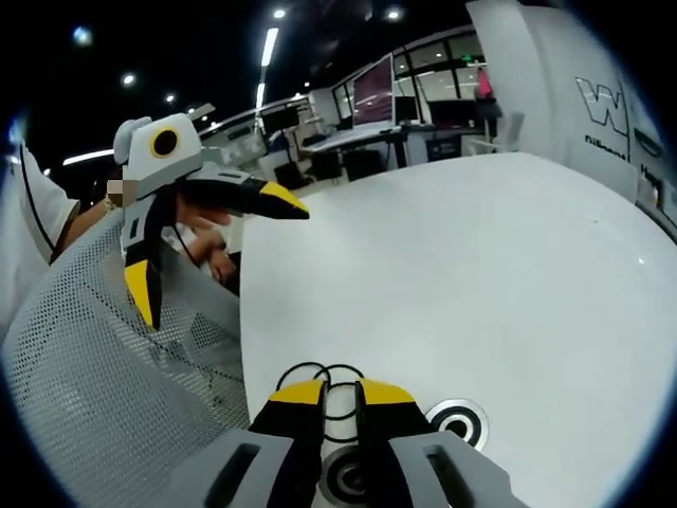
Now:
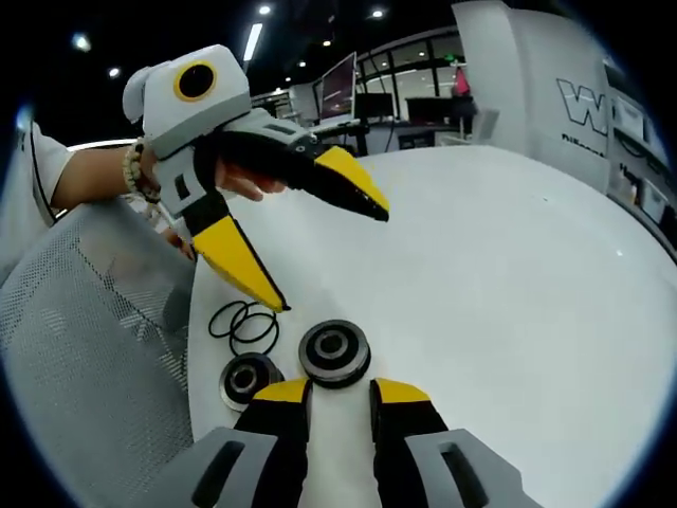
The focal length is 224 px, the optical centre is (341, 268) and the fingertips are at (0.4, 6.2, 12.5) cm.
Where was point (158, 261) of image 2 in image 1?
[178, 286]
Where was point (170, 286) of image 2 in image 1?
[192, 308]
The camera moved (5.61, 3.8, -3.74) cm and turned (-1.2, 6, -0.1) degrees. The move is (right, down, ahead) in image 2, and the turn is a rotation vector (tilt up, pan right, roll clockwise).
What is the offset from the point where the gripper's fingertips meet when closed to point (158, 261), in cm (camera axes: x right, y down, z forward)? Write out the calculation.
Same point in image 1: (178, 286)
Lens distortion: too large to triangulate
Depth by eye ≈ 21.9 cm
Right of the camera ≈ -23.7 cm
Down from the camera ≈ -0.8 cm
Offset = (right, down, depth) - fingertips = (-23.7, -0.8, 21.9) - (0.4, 6.2, 12.5) = (-24.1, -7.0, 9.4) cm
Between the fingers? no
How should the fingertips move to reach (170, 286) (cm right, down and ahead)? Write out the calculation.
Same point in image 1: (192, 308)
Lens distortion: too large to triangulate
Depth by eye ≈ 22.3 cm
Right of the camera ≈ -21.5 cm
Down from the camera ≈ 2.3 cm
Offset = (right, down, depth) - fingertips = (-21.5, 2.3, 22.3) - (0.4, 6.2, 12.5) = (-21.9, -3.9, 9.8) cm
Between the fingers? no
